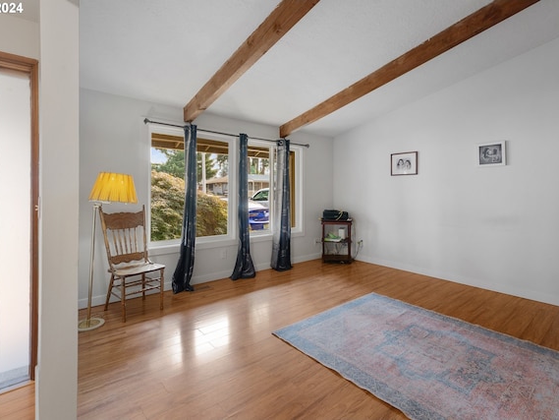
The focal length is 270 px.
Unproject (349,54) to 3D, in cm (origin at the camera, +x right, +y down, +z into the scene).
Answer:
(74, -164, 285)

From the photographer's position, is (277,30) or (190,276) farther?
(190,276)

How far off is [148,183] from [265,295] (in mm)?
1982

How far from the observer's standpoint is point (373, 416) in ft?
4.92

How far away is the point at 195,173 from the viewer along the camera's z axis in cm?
356

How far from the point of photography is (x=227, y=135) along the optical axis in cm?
398

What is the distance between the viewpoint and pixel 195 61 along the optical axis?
8.87ft

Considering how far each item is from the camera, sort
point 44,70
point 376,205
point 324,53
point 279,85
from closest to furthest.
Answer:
point 44,70 < point 324,53 < point 279,85 < point 376,205

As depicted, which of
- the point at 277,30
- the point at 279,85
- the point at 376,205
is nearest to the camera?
the point at 277,30

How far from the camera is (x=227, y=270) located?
13.4 feet

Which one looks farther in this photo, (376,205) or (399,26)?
(376,205)

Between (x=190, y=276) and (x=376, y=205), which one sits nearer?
(x=190, y=276)

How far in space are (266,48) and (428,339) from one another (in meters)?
2.84

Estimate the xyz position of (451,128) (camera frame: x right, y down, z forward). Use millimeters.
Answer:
(2469, -1169, 3790)

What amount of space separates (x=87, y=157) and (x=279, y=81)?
2.27 metres

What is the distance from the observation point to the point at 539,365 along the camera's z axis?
6.13 ft

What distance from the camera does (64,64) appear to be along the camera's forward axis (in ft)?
4.22

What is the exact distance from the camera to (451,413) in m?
1.49

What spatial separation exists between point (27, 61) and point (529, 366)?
13.5ft

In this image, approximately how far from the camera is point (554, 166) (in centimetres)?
293

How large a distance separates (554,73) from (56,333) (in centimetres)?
488

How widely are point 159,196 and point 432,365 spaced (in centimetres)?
345

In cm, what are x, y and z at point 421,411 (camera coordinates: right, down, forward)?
(81, 114, 151)
